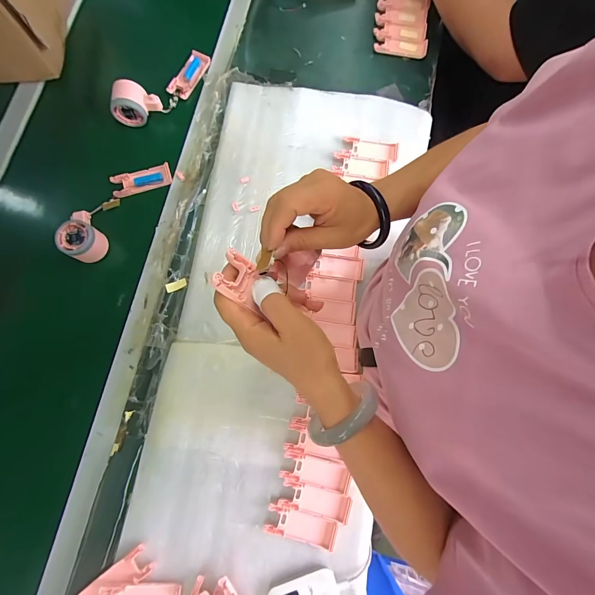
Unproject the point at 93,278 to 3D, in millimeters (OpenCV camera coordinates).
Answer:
(-433, -40, 669)

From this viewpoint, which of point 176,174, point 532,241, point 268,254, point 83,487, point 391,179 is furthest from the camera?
point 176,174

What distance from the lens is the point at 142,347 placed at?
510mm

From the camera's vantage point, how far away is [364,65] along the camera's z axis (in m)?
0.642

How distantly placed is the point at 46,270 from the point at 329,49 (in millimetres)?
725

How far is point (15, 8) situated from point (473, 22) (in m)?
0.778

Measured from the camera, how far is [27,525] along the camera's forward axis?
52.3cm

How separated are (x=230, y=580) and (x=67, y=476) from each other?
375 mm

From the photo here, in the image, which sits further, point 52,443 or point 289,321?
point 52,443

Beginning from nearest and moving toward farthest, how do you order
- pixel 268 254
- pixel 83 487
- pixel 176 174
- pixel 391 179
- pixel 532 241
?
pixel 532 241 → pixel 268 254 → pixel 391 179 → pixel 83 487 → pixel 176 174

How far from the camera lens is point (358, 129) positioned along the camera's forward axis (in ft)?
1.948

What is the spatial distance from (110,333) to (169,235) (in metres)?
0.304

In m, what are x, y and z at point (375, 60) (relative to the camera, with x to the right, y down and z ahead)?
(0.160, -0.487, 0.647)

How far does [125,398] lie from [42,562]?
0.977 ft

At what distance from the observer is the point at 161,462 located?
47.4 centimetres

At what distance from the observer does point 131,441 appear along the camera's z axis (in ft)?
1.572

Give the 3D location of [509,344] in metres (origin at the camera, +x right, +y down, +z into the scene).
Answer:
(0.126, 0.028, 0.187)

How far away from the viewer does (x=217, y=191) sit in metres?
0.566

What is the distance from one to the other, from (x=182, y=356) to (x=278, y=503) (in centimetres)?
26.4

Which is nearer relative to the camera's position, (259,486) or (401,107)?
(259,486)

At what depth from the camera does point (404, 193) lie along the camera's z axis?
1.035 feet

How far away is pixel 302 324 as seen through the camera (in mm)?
244

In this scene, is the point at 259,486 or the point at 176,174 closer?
the point at 259,486
